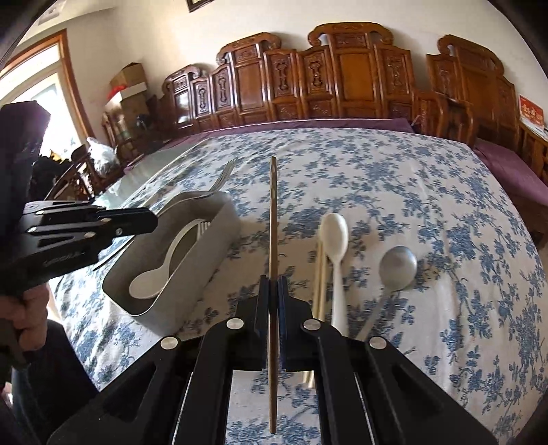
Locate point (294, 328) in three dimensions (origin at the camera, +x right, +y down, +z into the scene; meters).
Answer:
(0.009, 0.040, 0.079)

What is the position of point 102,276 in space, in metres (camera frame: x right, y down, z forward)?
(-0.322, 0.086, 0.296)

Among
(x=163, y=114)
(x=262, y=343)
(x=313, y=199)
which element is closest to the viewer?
(x=262, y=343)

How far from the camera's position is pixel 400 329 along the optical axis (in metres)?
0.15

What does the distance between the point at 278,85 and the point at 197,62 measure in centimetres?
79.4

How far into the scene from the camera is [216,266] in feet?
0.85

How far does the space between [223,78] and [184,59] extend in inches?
20.15

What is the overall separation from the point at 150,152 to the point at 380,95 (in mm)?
1802

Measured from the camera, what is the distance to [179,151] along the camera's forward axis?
780 mm

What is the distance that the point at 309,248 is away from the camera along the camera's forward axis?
25.6cm

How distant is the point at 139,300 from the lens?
23.6 centimetres

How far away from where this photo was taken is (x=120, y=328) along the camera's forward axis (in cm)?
20.9

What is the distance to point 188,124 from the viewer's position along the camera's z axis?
157.8 cm

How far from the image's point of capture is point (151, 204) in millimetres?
459

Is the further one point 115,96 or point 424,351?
point 115,96

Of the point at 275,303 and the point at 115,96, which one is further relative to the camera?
the point at 115,96

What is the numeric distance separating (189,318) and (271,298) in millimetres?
154
